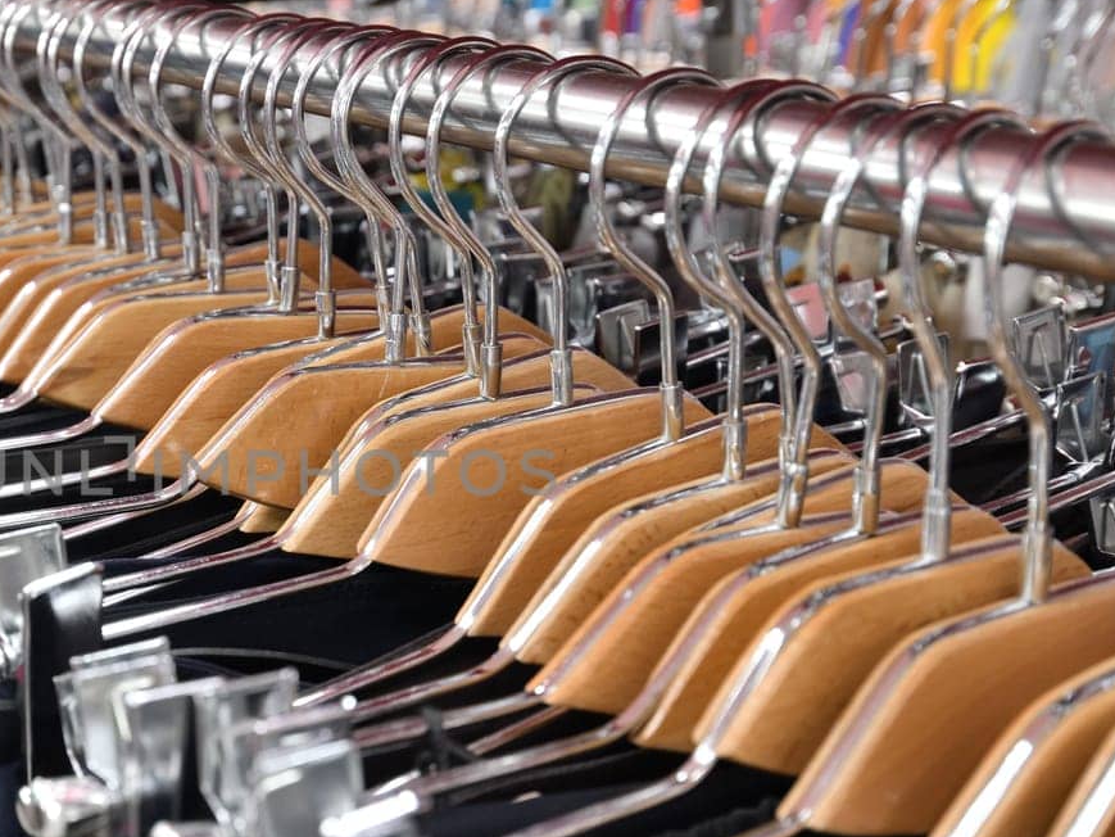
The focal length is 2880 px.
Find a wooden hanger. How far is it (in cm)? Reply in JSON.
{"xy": [765, 546], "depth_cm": 77.7}
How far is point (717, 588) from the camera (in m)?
0.754
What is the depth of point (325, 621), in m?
0.842
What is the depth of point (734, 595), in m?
0.751
